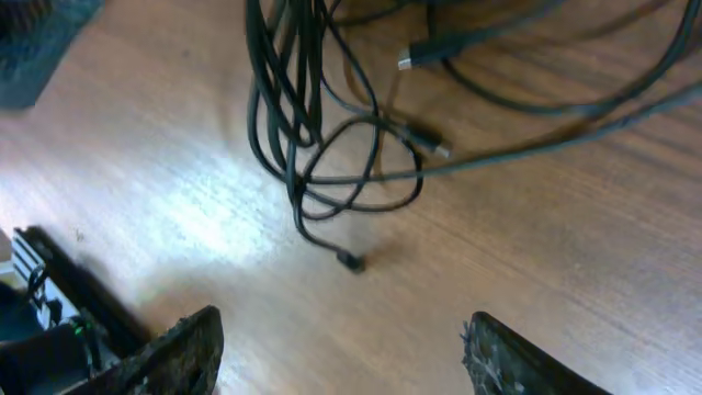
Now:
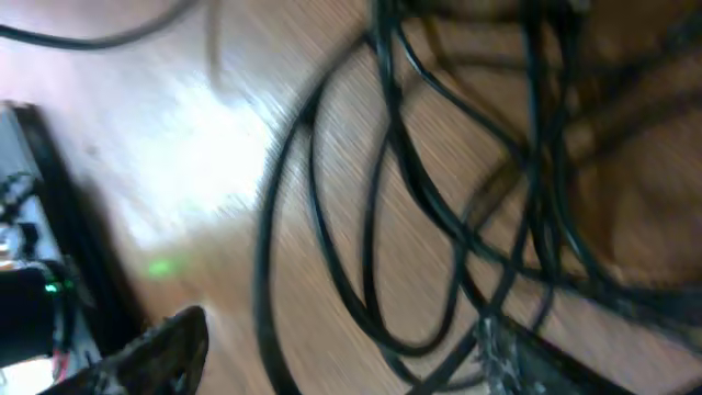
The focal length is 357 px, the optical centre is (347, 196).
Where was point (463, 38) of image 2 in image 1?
[236, 86]
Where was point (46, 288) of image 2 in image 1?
[75, 331]
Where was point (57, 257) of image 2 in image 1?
[76, 312]
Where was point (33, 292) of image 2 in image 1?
[66, 338]
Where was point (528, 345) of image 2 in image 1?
on the gripper
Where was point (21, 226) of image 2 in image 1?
[47, 304]
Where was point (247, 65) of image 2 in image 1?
[150, 141]
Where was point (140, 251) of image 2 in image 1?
[129, 288]
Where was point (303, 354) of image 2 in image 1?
[231, 296]
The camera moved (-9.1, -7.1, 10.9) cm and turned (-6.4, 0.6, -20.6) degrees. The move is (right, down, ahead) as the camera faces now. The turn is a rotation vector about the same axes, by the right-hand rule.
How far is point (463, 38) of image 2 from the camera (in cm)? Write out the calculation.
Same point in image 1: (236, 86)
Lens distortion: small
Without the rotation = (236, 86) rotated by (6.4, -0.6, 20.6) degrees = (282, 6)
Shift in x = 282 - 463 = -181 px
Pixels from centre = 282 - 347 = -65 px
Depth = (focal length * move right - pixels from centre * move ahead) / shift = (357 * (-9.1) - (-65) * 10.9) / (-181) = (-3248.7 - (-708.5)) / (-181) = -2540.2 / (-181) = 14.0 cm
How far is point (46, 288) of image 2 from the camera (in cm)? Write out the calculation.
Same point in image 1: (75, 331)
Lens distortion: small
Without the rotation = (75, 331) rotated by (6.4, -0.6, 20.6) degrees = (52, 187)
Shift in y = 187 - 288 = -101 px
Pixels from centre = 187 - 196 = -9 px
Depth = (focal length * move down - pixels from centre * move ahead) / shift = (357 * (-7.1) - (-9) * 10.9) / (-101) = (-2534.7 - (-98.1)) / (-101) = -2436.6 / (-101) = 24.1 cm
